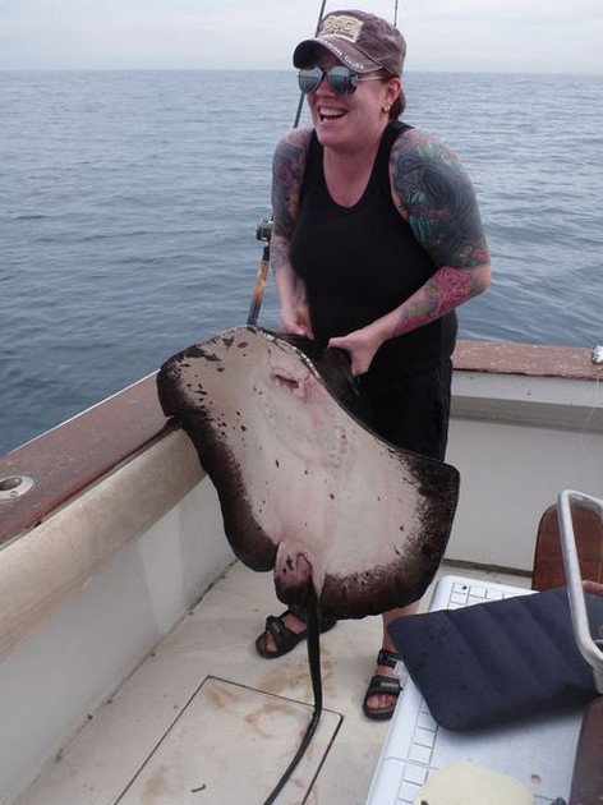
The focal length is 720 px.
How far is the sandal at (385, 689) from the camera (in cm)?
196.8
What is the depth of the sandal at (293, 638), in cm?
212.6
